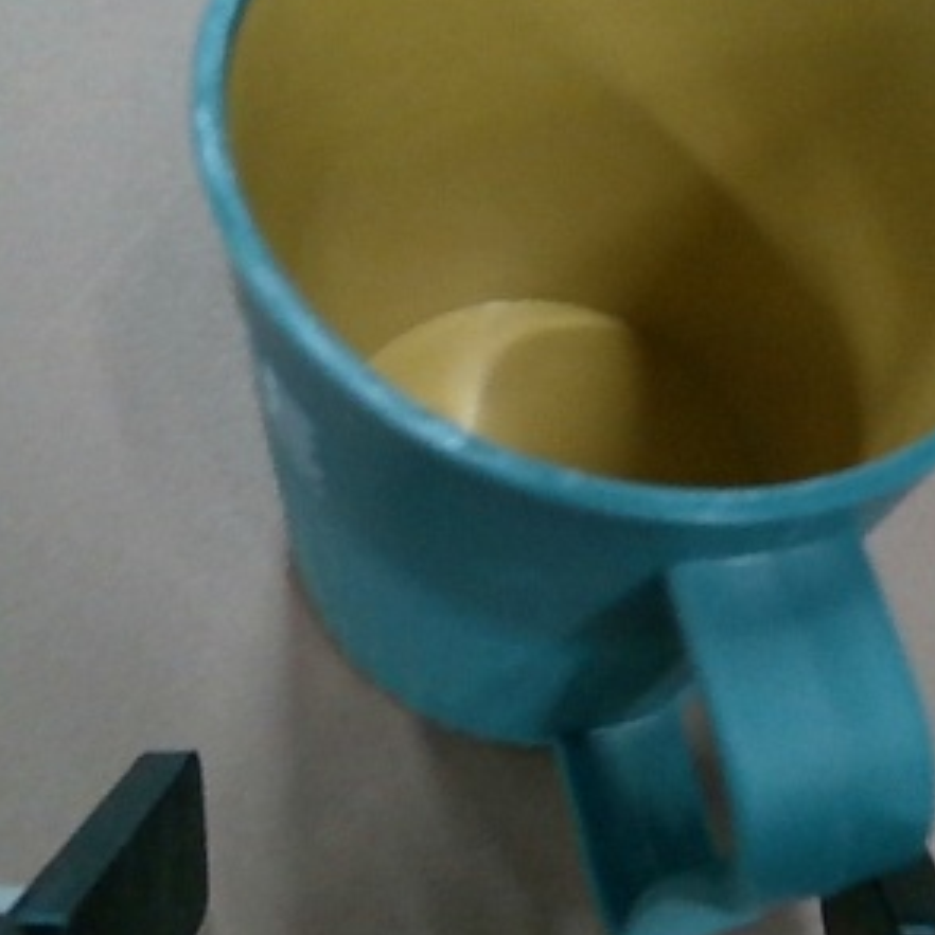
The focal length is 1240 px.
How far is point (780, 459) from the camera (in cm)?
19.5
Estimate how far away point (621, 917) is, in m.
0.16
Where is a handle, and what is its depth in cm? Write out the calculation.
Location: (803, 672)
Edges: (681, 564), (792, 899)
Apparent size = sqrt((792 - 681)^2 + (899 - 564)^2) = 353 px
Actual size: about 2.8 cm
Depth = focal length * actual size / apparent size = 1240 * 2.8 / 353 = 9.8 cm
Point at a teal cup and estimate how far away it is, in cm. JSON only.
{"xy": [647, 170], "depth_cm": 17.6}
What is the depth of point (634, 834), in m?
0.16
